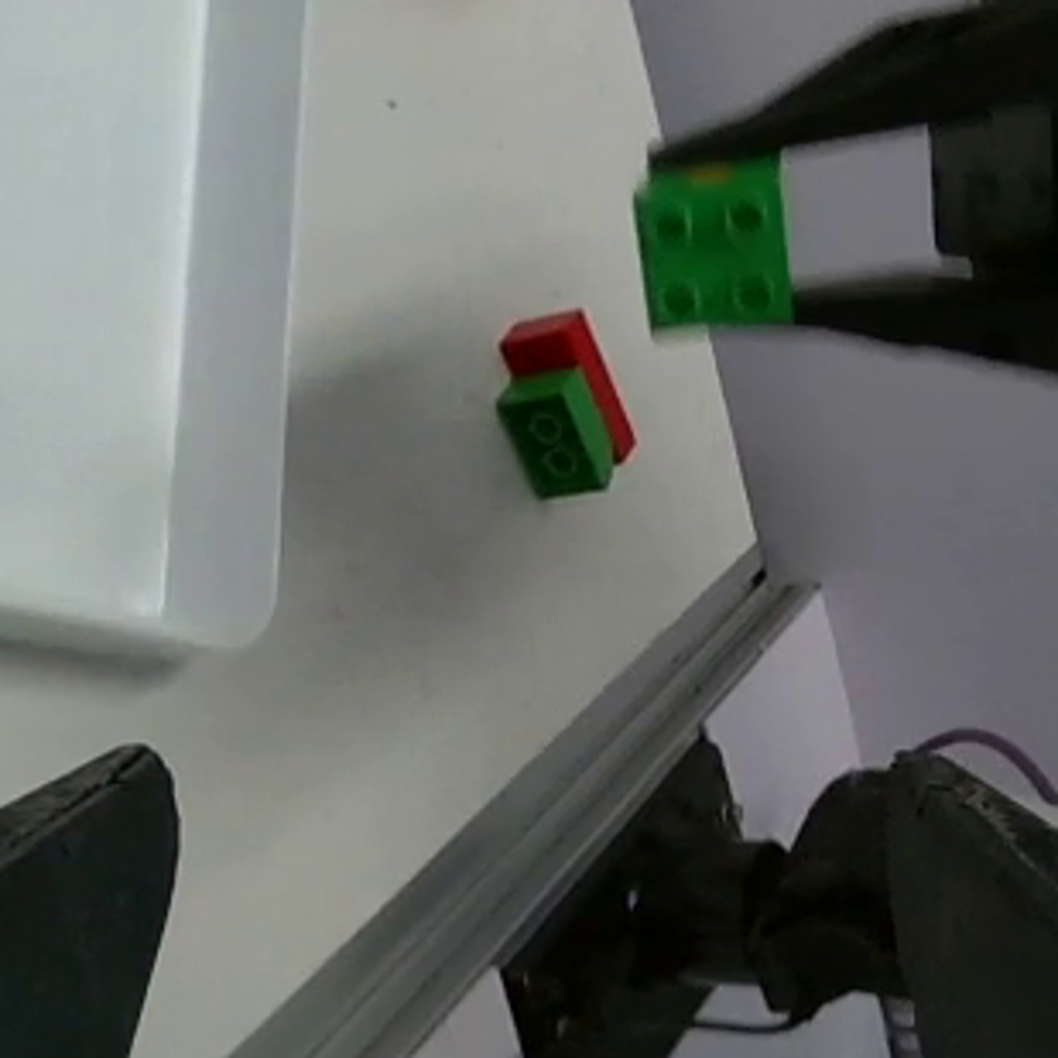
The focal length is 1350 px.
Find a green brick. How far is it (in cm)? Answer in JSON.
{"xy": [710, 224], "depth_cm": 28.4}
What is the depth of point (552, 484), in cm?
55.3
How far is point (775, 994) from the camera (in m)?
0.518
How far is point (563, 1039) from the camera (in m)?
0.529
